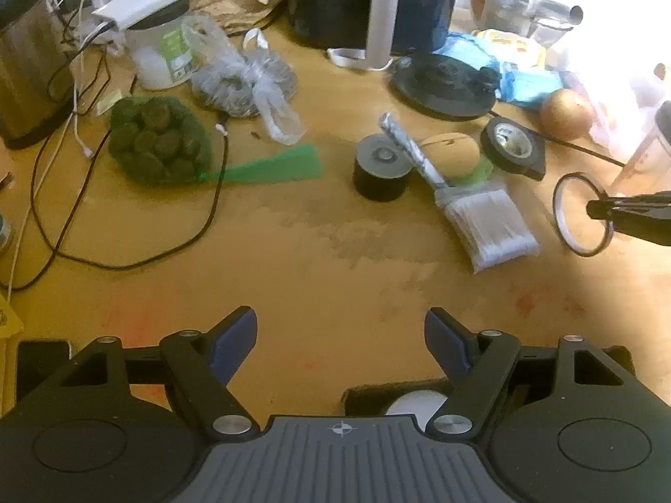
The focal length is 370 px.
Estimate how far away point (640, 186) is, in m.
0.30
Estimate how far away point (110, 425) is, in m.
0.05
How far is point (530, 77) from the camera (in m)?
0.44
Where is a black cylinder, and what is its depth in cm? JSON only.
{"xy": [382, 168], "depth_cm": 32.5}
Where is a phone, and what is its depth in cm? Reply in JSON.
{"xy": [41, 366], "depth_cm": 21.4}
